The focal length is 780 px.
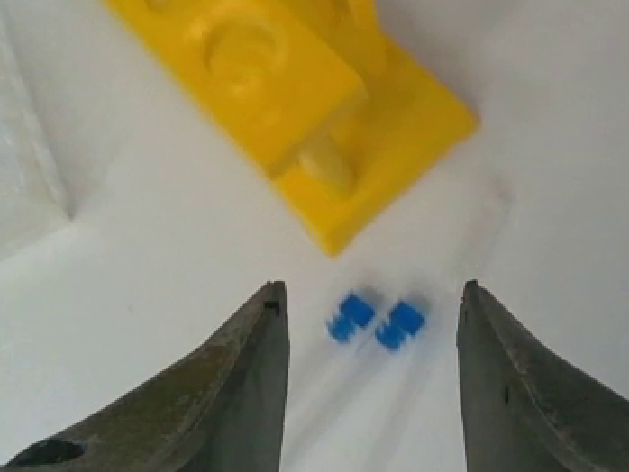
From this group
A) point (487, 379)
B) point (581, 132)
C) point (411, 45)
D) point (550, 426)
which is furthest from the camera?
point (411, 45)

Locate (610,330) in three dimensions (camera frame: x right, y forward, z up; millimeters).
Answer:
(105, 269, -34)

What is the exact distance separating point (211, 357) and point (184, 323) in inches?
8.01

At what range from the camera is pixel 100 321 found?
0.31 metres

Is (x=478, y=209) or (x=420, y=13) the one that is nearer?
(x=478, y=209)

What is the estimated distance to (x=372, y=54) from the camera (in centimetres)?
28.8

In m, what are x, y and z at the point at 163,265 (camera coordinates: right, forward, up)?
(-0.059, 0.314, -0.012)

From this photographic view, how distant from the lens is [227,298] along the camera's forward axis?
305 mm

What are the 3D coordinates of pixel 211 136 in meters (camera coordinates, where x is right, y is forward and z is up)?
(-0.042, 0.325, 0.041)

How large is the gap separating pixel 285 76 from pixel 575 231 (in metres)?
0.13

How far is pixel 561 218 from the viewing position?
0.28 meters

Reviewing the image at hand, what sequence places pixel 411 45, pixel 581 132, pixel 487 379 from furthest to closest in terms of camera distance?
1. pixel 411 45
2. pixel 581 132
3. pixel 487 379

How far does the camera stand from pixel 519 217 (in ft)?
0.94

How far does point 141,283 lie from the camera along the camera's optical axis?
31.5 cm

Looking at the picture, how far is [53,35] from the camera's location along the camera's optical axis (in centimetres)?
35.6

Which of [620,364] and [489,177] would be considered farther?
[489,177]

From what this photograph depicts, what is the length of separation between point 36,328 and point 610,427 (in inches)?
10.93

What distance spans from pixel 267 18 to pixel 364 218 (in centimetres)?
9.4

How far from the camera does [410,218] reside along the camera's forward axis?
296 mm

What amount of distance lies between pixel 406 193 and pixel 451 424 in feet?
0.29

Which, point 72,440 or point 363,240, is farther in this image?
point 363,240

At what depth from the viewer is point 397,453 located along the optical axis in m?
0.28

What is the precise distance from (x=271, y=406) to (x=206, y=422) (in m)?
0.04
